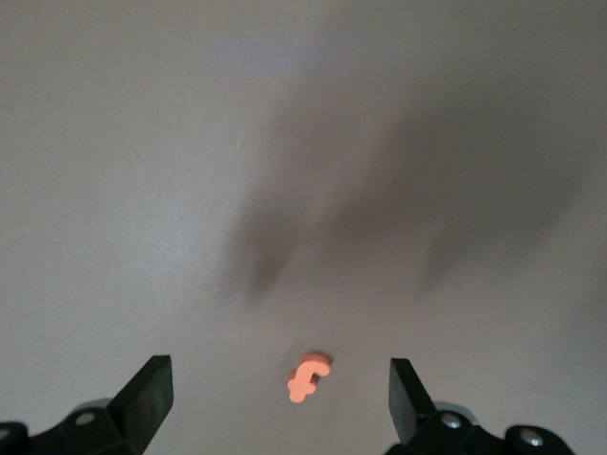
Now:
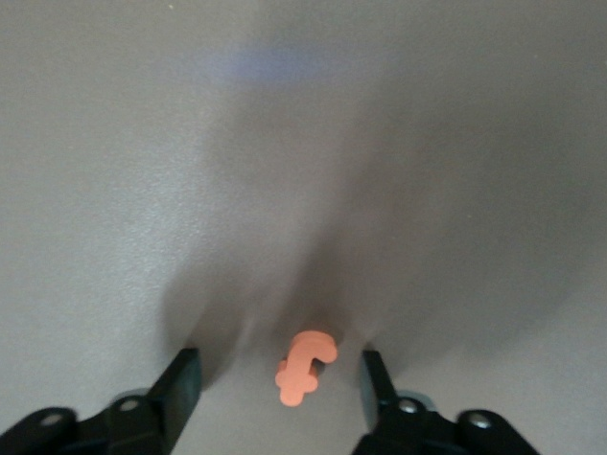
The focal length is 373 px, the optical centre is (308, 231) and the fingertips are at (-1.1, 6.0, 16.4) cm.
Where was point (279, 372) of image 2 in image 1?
[288, 380]
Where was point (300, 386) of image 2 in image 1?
[302, 390]
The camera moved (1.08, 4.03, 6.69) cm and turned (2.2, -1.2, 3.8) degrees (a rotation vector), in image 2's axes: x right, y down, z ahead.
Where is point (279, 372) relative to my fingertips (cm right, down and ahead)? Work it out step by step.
Match in image 1: (288, 380)
Lens distortion: small
With the camera's turn undone = (288, 380) rotated by (-2.2, 1.2, -3.8) degrees = (306, 398)
Parallax in x = 306 - 279 = 27 px
Pixels from centre = 306 - 308 = -2 px
Depth = (focal length * move right - pixels from centre * move ahead) / parallax = (373 * 1.08 - (-2) * 6.69) / 27 = (402.84 - (-13.38)) / 27 = 416.22 / 27 = 15.4 cm
Right of the camera = (x - centre x) * depth / focal length = (279 - 308) * 15.4 / 373 = -1.2 cm
Down from the camera = (y - centre y) * depth / focal length = (372 - 231) * 15.4 / 373 = 5.8 cm
Offset = (right, down, depth) - fingertips = (-1.2, 5.8, 15.4) - (-1.1, 6.0, 16.4) = (-0.1, -0.2, -1.0) cm
Is that point where the fingertips would close? yes
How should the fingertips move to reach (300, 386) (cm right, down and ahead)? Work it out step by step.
Match in image 1: (302, 390)
Lens distortion: small
With the camera's turn undone = (302, 390) rotated by (-2.2, 1.2, -3.8) degrees = (321, 407)
Parallax in x = 321 - 300 = 21 px
Pixels from centre = 321 - 308 = 13 px
Depth = (focal length * move right - pixels from centre * move ahead) / parallax = (373 * 1.08 - 13 * 6.69) / 21 = (402.84 - 86.97) / 21 = 315.87 / 21 = 15.0 cm
Right of the camera = (x - centre x) * depth / focal length = (300 - 308) * 15.0 / 373 = -0.3 cm
Down from the camera = (y - centre y) * depth / focal length = (386 - 231) * 15.0 / 373 = 6.2 cm
Offset = (right, down, depth) - fingertips = (-0.3, 6.2, 15.0) - (-1.1, 6.0, 16.4) = (0.8, 0.2, -1.4) cm
Is that point where the fingertips would close? yes
